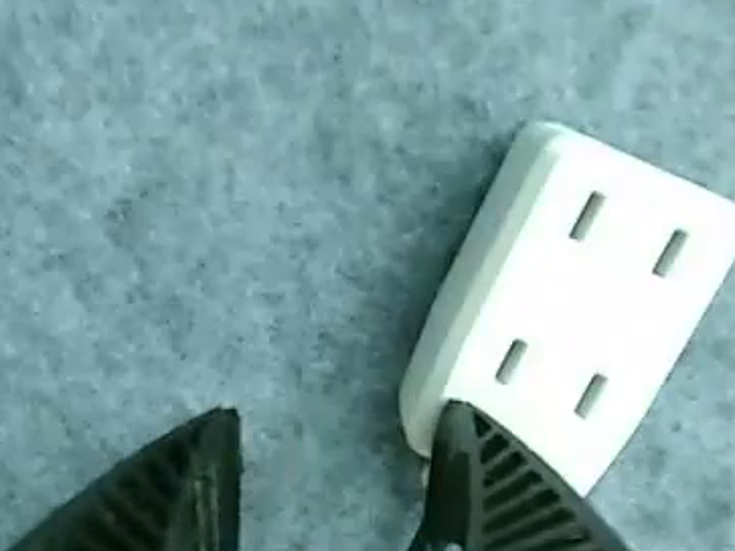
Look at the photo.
**Question:** How wide should I open the fingers to get around the white plug at (590,270)?
a: 91 mm b: 64 mm c: 32 mm d: 45 mm
**Answer:** c

**Question:** What distance separates the white plug at (590,270) from the camera?
a: 75 mm b: 184 mm c: 117 mm
**Answer:** c

